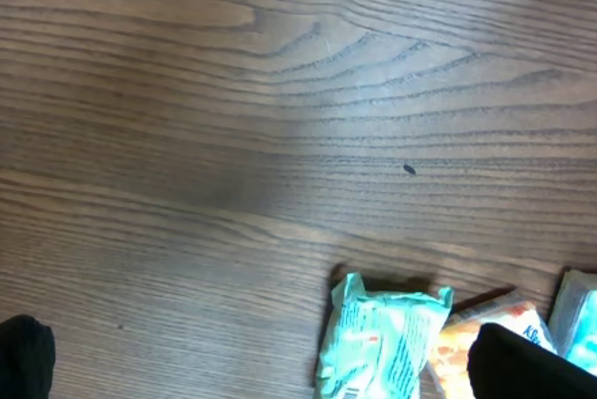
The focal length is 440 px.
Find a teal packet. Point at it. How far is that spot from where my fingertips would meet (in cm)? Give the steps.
Where the fingertips would meet: at (252, 343), depth ≈ 9.5 cm
Teal packet: at (385, 323), depth ≈ 26.8 cm
Ahead = object depth - fingertip depth = 26.8 - 9.5 = 17.3 cm
Right of the fingertips ≈ 8.0 cm
Down from the fingertips ≈ 4.9 cm
Distance = √(ahead² + right² + down²) = √(17.3² + 8.0² + 4.9²) = 19.7 cm
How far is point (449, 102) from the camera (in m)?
0.263
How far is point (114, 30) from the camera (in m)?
0.256
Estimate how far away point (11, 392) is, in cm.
8.4
